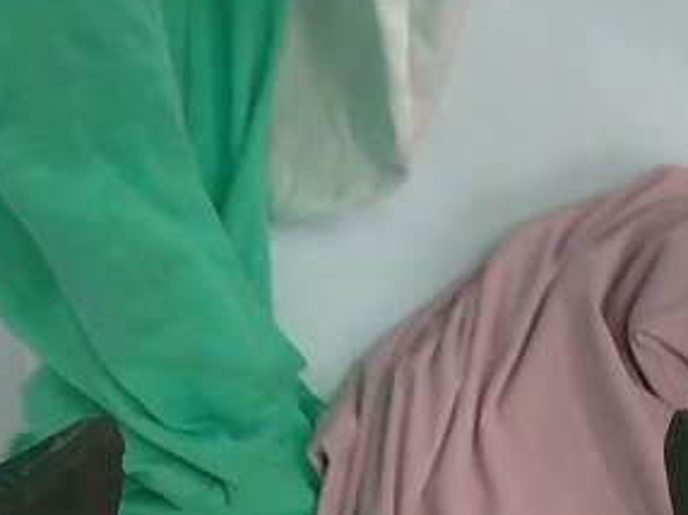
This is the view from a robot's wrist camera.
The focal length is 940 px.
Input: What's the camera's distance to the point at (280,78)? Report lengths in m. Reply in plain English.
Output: The estimated depth of the point at (280,78) from the camera is 0.45 meters.
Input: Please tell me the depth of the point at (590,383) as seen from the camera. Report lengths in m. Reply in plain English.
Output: The range from the camera to the point at (590,383) is 0.41 meters.
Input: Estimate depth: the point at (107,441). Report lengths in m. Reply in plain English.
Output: Relative to the camera, the point at (107,441) sits at a depth of 0.14 meters.
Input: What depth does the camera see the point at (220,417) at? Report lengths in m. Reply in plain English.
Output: The camera's distance to the point at (220,417) comes out to 0.36 meters.
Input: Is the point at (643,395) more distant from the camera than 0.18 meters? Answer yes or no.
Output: yes
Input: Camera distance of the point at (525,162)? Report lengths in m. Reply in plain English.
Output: In camera coordinates, the point at (525,162) has a depth of 0.50 meters.
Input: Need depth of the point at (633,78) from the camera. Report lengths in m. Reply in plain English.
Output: Measured from the camera, the point at (633,78) is 0.53 meters away.
